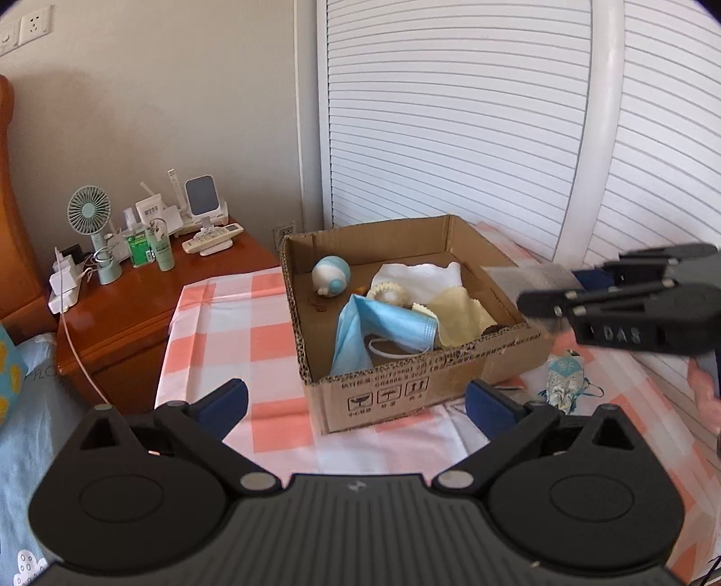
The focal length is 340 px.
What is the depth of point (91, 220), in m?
0.50
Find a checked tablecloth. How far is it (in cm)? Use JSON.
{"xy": [225, 325], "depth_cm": 38.6}
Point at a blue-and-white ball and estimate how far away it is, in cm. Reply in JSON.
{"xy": [331, 276], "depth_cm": 37.7}
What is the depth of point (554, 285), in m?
0.20
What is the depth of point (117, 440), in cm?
6.3
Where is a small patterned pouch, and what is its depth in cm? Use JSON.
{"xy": [561, 379], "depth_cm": 27.9}
